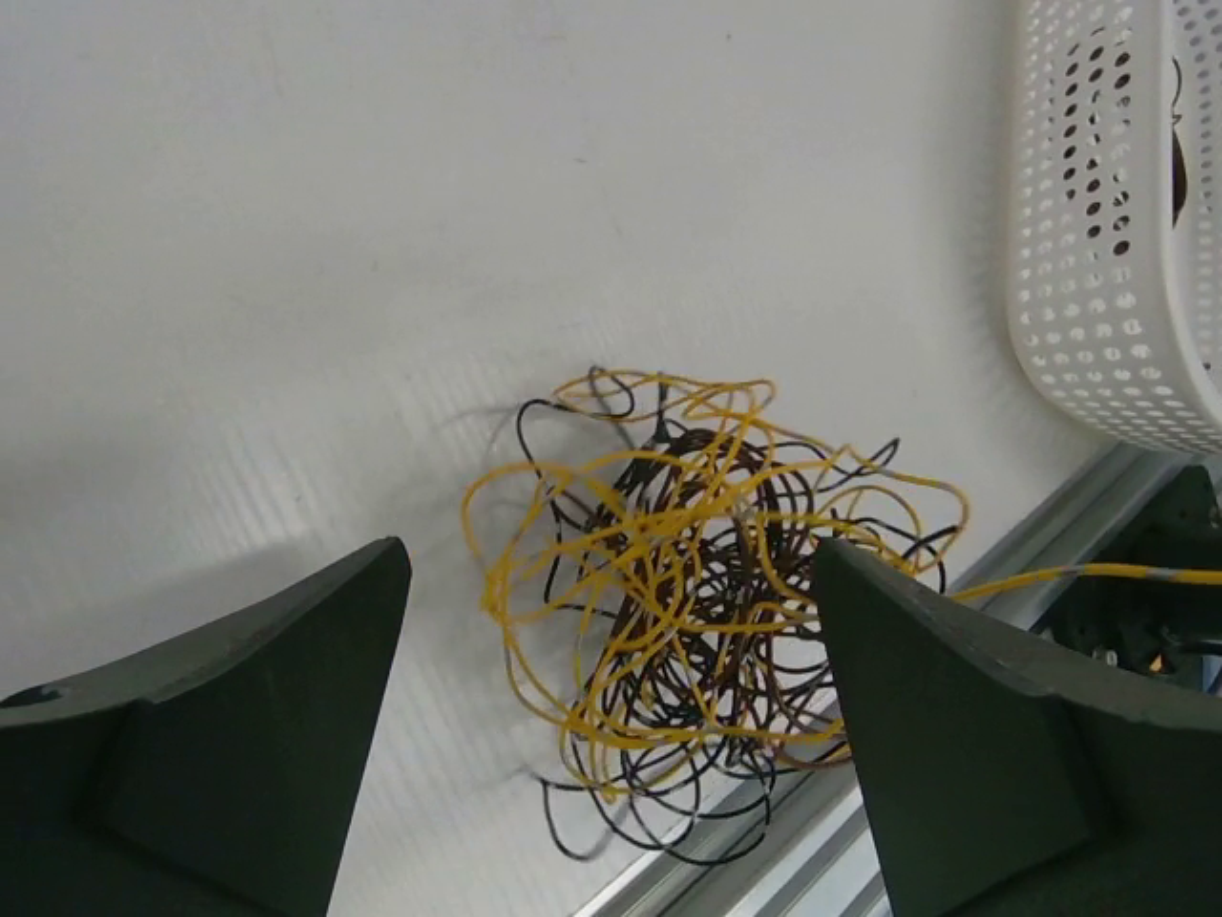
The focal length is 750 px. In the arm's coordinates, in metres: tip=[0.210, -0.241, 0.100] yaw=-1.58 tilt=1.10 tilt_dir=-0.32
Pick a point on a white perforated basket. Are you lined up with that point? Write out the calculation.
White perforated basket: at (1114, 291)
Where the gripper would land if lowered vertically: (430, 573)
Offset right in the image ~ 0.285 m
Offset up in the image ~ 0.124 m
Image right, in the arm's axes = (cos(yaw), sin(yaw)) = (cos(-1.58), sin(-1.58)) = (-0.009, -1.000)
Image up, in the arm's axes = (-sin(yaw), cos(yaw)) = (1.000, -0.009)
Move = offset right * image right + offset up * image up = 0.285 * (-0.009, -1.000) + 0.124 * (1.000, -0.009) = (0.121, -0.286) m
Goal = tip + move = (0.210, -0.241) + (0.121, -0.286) = (0.331, -0.527) m
Length of the move = sqrt(0.121**2 + (-0.286)**2) = 0.311 m
Lined up (within 0.02 m)? 0.311 >= 0.02, so no
